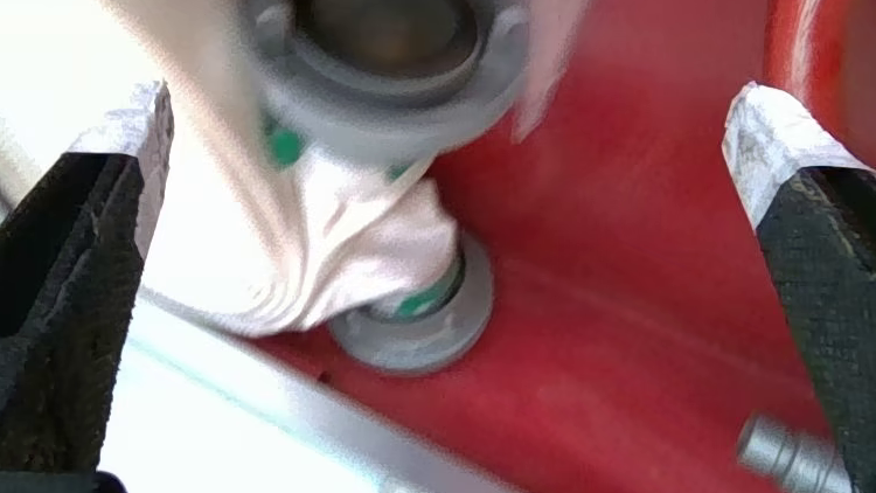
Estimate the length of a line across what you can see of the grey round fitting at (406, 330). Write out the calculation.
Real size ≈ 9.8 cm
Endpoints: (360, 361), (492, 275)
Apparent size = √((492 − 360)² + (361 − 275)²) = 158 px
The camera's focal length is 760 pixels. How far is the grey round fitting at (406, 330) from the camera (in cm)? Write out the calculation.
Depth = focal length × real size / apparent size = 760 × 9.8 / 158 = 47.1 cm
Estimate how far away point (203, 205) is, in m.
0.32
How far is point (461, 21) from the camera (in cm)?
29.1
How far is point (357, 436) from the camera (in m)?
0.40
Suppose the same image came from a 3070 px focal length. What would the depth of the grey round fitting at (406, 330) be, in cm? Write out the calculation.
Depth = focal length × real size / apparent size = 3070 × 9.8 / 158 = 190.4 cm
